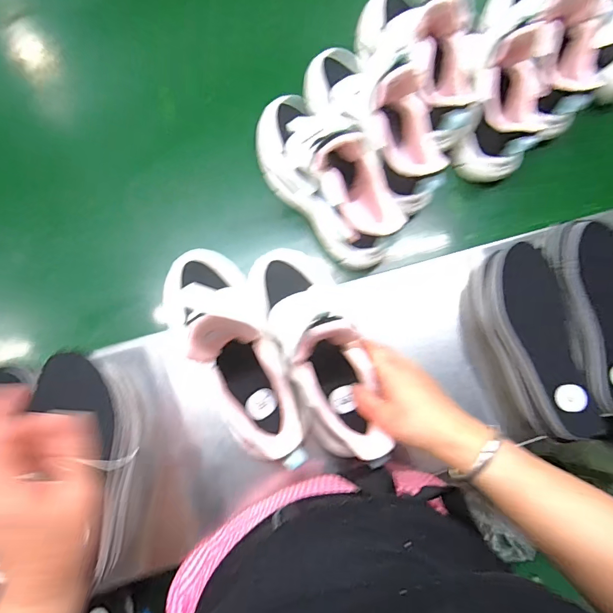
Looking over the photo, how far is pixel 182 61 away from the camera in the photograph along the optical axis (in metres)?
0.559

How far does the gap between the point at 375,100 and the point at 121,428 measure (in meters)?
0.423

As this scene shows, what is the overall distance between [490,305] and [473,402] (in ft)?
0.392

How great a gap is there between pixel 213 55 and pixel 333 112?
0.222 metres

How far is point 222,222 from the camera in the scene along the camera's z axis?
53.1 centimetres

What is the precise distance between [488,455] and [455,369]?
0.665 ft

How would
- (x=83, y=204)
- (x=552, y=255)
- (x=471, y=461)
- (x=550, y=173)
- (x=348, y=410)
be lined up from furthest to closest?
(x=550, y=173) → (x=83, y=204) → (x=552, y=255) → (x=348, y=410) → (x=471, y=461)

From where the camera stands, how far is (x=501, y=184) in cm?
55.3

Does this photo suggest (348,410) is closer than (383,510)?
No

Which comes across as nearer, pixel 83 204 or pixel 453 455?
pixel 453 455

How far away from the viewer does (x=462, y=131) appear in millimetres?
508

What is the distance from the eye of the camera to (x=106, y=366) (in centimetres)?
41.1

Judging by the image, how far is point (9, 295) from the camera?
484 millimetres

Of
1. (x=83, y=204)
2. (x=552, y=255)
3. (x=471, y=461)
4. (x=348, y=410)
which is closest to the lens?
(x=471, y=461)

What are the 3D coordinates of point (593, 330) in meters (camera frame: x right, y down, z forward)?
(0.308, 0.026, 0.431)

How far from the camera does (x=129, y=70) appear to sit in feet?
1.771

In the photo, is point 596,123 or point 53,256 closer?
point 53,256

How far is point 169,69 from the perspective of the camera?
0.550 m

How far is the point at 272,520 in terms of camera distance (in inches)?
14.12

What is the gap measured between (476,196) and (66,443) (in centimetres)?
53.8

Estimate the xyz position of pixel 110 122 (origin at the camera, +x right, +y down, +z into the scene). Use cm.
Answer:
(-25.0, -23.5, 51.2)

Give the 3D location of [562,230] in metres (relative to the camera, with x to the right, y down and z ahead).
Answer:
(0.293, -0.088, 0.460)

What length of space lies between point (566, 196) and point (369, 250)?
0.304 meters
